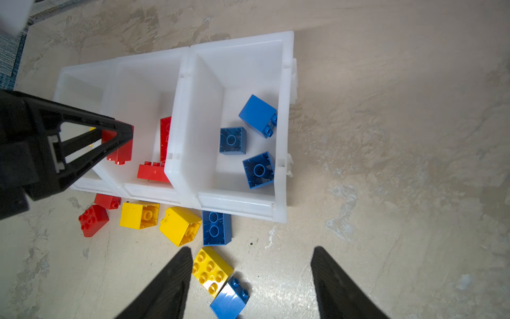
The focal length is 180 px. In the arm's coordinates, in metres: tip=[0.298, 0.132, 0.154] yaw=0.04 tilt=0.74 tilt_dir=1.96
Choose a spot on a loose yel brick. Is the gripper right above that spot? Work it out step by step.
Loose yel brick: at (212, 269)
Going straight down, the gripper lands at: (285, 226)
Offset right in the image ≈ -0.090 m
Offset up in the image ≈ -0.049 m
Image right, in the arm's axes = (cos(yaw), sin(yaw)) = (cos(0.04), sin(0.04)) = (0.999, 0.040)
Image up, in the arm's axes = (-sin(yaw), cos(yaw)) = (-0.040, 0.999)
Move = offset right * image right + offset up * image up = -0.090 * (0.999, 0.040) + (-0.049) * (-0.040, 0.999) = (-0.088, -0.053) m
Target = tip + move = (0.298, 0.132) + (-0.088, -0.053) = (0.210, 0.079) m
Length of the move = sqrt((-0.088)^2 + (-0.053)^2) = 0.103 m
Lined up (within 0.02 m)? 0.103 >= 0.02, so no
